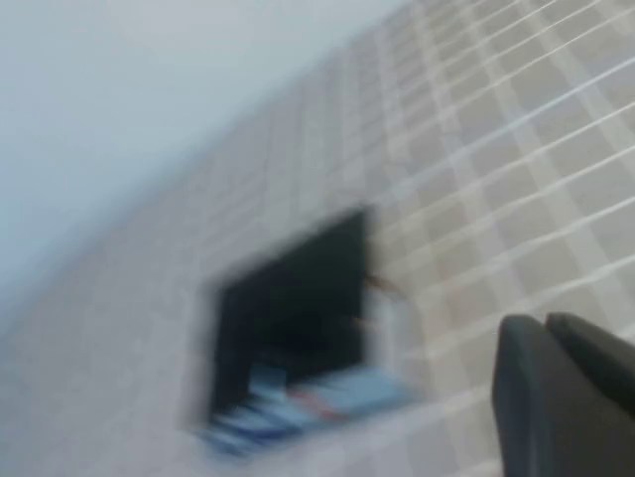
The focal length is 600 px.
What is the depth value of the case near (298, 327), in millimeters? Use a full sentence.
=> Along the camera's viewing axis, the case near (298, 327) is 409 millimeters out.
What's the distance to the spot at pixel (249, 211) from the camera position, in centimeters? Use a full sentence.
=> The spot at pixel (249, 211) is at a depth of 69.2 centimeters.
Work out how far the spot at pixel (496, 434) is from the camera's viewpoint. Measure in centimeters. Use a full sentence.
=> The spot at pixel (496, 434) appears at a camera distance of 30.5 centimeters.
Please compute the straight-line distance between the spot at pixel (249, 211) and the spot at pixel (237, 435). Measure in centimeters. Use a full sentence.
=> Measured in 3D, the distance from the spot at pixel (249, 211) to the spot at pixel (237, 435) is 32.0 centimeters.
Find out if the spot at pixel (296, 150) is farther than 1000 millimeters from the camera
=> no
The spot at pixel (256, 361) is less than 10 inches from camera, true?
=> no
